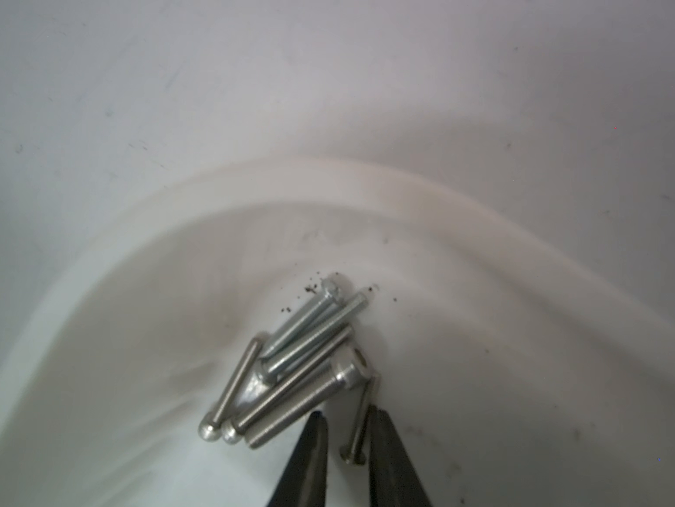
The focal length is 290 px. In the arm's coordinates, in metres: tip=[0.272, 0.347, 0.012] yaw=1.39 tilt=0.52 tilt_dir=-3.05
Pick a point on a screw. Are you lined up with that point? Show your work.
Screw: at (347, 371)
Going straight down, the gripper lands at: (343, 423)
Offset right in the image ≈ 0.001 m
Offset up in the image ≈ 0.017 m
Image right, in the arm's axes = (cos(yaw), sin(yaw)) = (cos(1.39), sin(1.39)) = (0.180, 0.984)
Image up, in the arm's axes = (-sin(yaw), cos(yaw)) = (-0.984, 0.180)
Move = offset right · image right + offset up · image up = 0.001 · (0.180, 0.984) + 0.017 · (-0.984, 0.180) = (-0.017, 0.004) m
Target = tip + move = (0.272, 0.347) + (-0.017, 0.004) = (0.255, 0.351) m
Length of the move = √((-0.017)² + 0.004²) = 0.017 m
Lined up (within 0.02 m)? 0.017 < 0.02, so yes
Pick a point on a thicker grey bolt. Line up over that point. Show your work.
Thicker grey bolt: at (329, 295)
Going straight down, the gripper lands at: (343, 423)
Offset right in the image ≈ -0.005 m
Offset up in the image ≈ 0.040 m
Image right, in the arm's axes = (cos(yaw), sin(yaw)) = (cos(1.39), sin(1.39)) = (0.180, 0.984)
Image up, in the arm's axes = (-sin(yaw), cos(yaw)) = (-0.984, 0.180)
Move = offset right · image right + offset up · image up = -0.005 · (0.180, 0.984) + 0.040 · (-0.984, 0.180) = (-0.040, 0.002) m
Target = tip + move = (0.272, 0.347) + (-0.040, 0.002) = (0.232, 0.349) m
Length of the move = √((-0.040)² + 0.002²) = 0.040 m
Lined up already (within 0.02 m)? 0.040 ≥ 0.02, so no
